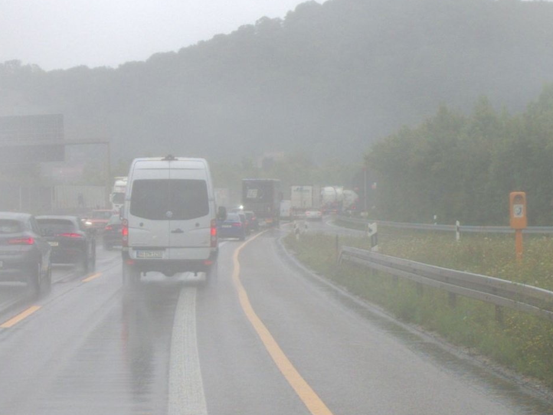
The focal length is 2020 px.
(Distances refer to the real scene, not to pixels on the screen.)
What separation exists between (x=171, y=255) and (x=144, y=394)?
278cm

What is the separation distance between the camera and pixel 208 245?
1584 inches

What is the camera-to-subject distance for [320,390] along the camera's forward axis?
1719 cm

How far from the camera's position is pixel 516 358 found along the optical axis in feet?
70.2

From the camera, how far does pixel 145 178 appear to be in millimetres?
40250

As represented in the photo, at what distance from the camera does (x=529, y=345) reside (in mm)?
21120

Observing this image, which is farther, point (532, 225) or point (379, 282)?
point (532, 225)

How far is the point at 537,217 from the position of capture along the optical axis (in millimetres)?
46139

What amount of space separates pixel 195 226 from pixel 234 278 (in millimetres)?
1289

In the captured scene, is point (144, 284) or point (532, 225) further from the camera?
point (532, 225)

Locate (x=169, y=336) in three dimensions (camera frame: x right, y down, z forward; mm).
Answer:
(-2120, 2554, 40156)

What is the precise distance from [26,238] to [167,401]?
4.84 meters

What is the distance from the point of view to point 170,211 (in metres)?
40.2

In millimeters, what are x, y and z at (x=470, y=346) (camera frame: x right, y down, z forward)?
(2295, 1634, 24046)

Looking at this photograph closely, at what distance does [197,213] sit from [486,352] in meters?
18.0

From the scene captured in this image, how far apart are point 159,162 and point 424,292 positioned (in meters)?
11.5

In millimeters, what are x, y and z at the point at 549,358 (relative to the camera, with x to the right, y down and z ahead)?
(2511, 1376, 18661)

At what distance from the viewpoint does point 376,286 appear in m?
38.7

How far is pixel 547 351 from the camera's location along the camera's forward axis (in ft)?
63.2

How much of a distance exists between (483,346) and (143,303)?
1689 centimetres
